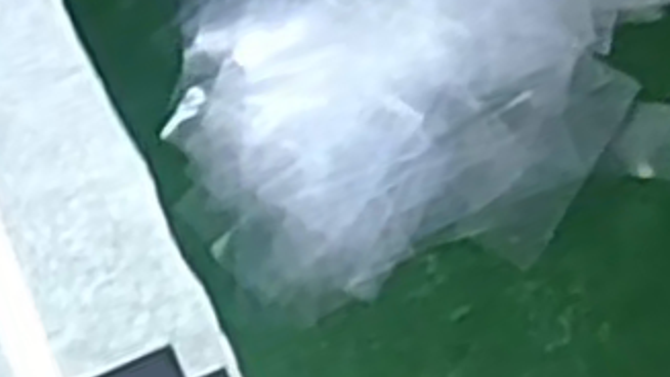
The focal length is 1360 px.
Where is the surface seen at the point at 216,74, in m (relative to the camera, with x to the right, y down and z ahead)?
(-0.031, -0.030, 0.362)

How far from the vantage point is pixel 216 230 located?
0.351m

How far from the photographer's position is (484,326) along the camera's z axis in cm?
34.1

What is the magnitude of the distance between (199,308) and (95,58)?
0.246 ft

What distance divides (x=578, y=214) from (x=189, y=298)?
102 millimetres

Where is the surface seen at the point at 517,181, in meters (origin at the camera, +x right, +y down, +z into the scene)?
(0.047, -0.002, 0.352)

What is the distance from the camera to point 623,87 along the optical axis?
1.178 ft

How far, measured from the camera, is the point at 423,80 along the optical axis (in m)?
0.360

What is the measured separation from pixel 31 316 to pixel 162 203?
4.4 cm

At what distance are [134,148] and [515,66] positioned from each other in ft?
0.338

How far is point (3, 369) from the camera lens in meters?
0.341

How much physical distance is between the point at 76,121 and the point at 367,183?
79mm

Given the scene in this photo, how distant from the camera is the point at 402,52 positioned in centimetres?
36.2

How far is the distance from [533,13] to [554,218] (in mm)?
58

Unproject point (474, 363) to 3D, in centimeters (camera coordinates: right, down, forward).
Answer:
(3.5, 4.4, 33.7)

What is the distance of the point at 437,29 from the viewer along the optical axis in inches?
14.34

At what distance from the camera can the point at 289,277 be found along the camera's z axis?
347 millimetres

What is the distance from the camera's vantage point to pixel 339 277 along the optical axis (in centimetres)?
34.7
